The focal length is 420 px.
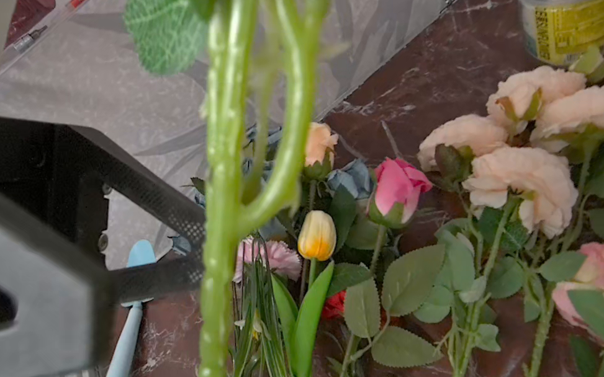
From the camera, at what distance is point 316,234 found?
40.1 cm

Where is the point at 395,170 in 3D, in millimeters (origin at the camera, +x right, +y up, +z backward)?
(78, 15, -402)

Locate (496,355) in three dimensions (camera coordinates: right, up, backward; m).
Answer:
(0.146, -0.123, -0.374)

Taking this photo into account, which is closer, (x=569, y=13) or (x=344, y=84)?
(x=569, y=13)

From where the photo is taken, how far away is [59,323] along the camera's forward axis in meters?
0.063

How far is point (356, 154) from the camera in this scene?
54.9 cm

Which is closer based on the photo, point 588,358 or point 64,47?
point 588,358

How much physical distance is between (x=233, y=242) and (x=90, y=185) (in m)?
0.091

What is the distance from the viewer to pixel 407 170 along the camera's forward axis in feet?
1.310

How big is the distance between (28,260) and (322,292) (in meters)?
0.337

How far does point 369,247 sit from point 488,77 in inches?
10.21

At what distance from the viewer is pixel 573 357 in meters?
0.358

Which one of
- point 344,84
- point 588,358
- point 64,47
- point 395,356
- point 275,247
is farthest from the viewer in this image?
point 344,84

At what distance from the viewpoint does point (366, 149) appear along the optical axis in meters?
0.548

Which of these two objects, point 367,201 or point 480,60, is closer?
point 367,201

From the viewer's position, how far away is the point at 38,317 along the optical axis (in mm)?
63

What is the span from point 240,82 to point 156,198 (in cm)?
7.4

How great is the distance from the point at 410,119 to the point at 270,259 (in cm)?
25.3

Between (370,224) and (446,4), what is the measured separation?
430 mm

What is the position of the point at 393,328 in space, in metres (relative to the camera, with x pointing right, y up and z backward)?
(0.073, -0.112, -0.385)

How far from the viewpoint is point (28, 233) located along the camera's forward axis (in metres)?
0.064

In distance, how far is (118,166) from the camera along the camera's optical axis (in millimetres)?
133

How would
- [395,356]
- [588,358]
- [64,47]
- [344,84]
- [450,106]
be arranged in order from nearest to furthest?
[588,358]
[395,356]
[64,47]
[450,106]
[344,84]
